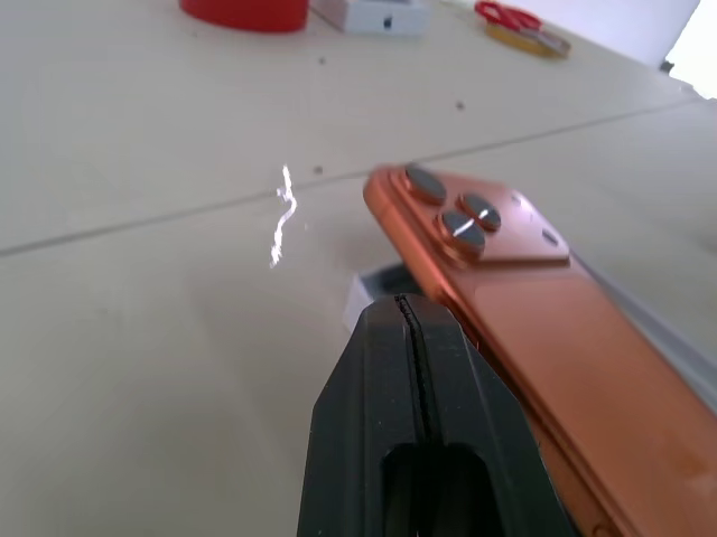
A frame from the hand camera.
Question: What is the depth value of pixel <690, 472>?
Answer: Approx. 9.5cm.

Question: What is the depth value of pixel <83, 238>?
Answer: Approx. 15.2cm.

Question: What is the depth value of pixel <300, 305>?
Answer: Approx. 14.9cm.

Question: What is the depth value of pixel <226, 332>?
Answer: Approx. 13.4cm.

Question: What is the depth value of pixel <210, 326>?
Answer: Approx. 13.5cm.

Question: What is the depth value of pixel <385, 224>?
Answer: Approx. 12.9cm.

